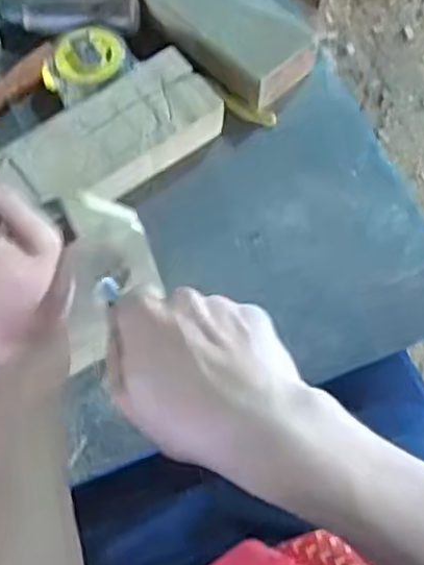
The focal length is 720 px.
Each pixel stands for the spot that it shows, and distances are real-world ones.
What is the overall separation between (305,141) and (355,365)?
0.610ft

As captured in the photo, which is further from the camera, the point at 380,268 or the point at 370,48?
the point at 370,48

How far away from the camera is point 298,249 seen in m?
0.526

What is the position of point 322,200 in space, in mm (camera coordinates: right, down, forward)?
(83, -62, 545)

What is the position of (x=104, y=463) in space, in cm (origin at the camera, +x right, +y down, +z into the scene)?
(-7.2, 12.2, 47.9)

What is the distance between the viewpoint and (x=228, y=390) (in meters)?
0.329

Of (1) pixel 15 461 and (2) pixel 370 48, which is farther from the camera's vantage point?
(2) pixel 370 48

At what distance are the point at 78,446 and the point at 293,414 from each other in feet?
0.690

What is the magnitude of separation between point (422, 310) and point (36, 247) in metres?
0.274

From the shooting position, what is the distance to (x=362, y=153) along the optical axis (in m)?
0.568

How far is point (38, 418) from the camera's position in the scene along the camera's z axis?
38.7 cm

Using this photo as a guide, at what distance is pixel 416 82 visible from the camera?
1.560 metres

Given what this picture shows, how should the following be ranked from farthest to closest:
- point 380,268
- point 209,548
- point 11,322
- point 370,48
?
point 370,48, point 380,268, point 209,548, point 11,322

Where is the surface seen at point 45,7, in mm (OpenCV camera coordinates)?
(-141, -231, 600)

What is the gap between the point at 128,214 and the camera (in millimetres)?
454

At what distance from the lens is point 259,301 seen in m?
0.529

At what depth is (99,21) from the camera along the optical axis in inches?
23.48

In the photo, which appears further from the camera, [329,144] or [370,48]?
[370,48]

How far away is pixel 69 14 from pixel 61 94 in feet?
0.261

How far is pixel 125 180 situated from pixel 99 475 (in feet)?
0.706

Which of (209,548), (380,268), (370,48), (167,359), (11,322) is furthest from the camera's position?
(370,48)

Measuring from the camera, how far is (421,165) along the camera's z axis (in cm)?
148.2

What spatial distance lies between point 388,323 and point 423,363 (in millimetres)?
849
